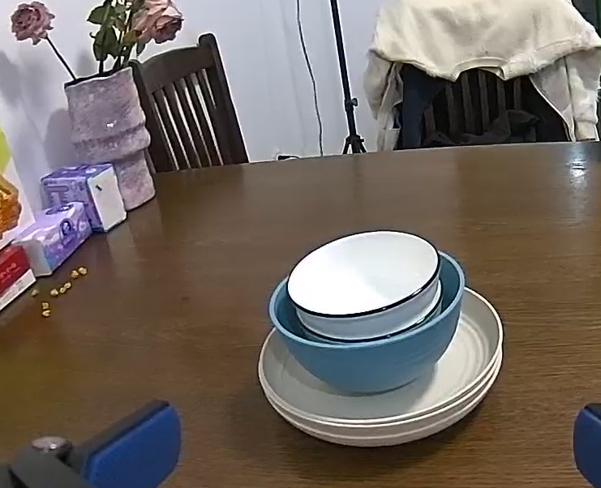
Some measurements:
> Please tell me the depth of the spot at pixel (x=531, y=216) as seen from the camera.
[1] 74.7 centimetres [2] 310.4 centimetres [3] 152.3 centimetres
[1] 74.7 centimetres
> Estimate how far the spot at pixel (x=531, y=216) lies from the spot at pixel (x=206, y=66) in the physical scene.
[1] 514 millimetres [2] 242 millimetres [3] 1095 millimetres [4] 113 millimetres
[3] 1095 millimetres
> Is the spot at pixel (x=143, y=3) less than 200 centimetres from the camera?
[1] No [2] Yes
[2] Yes
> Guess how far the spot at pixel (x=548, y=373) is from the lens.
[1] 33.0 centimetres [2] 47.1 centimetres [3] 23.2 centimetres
[2] 47.1 centimetres
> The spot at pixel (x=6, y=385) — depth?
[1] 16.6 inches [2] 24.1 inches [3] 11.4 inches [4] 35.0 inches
[2] 24.1 inches
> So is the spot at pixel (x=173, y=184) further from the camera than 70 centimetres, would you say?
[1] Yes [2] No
[1] Yes
